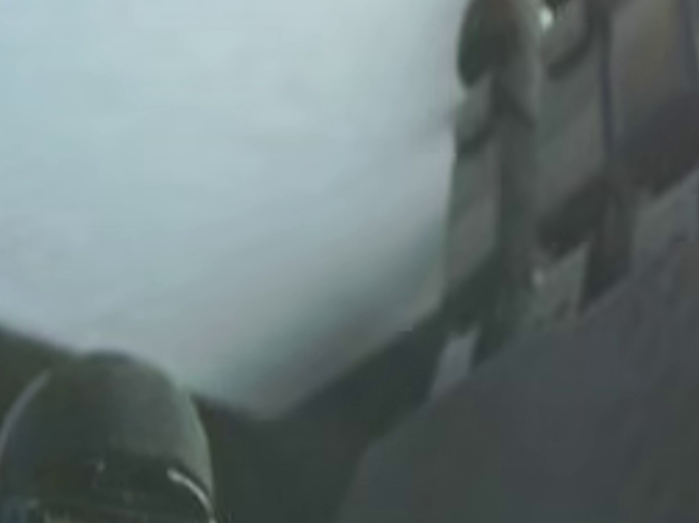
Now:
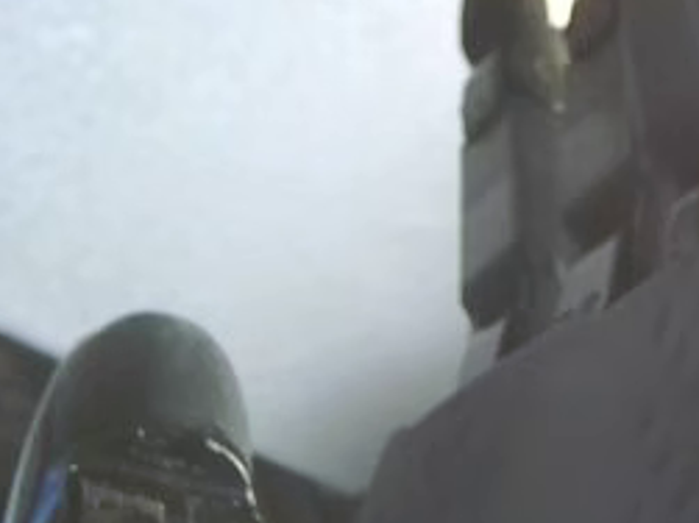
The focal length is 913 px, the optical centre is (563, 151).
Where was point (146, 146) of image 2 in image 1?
out of view
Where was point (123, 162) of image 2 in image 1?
out of view
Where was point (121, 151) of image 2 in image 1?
out of view
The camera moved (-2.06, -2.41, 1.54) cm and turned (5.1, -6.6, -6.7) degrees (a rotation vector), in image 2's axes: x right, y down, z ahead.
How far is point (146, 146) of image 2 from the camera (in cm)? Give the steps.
Same point in image 1: out of view, so can't triangulate
Depth ≈ 31.4 cm
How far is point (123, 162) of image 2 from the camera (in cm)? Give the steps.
Same point in image 1: out of view, so can't triangulate
Depth ≈ 31.5 cm
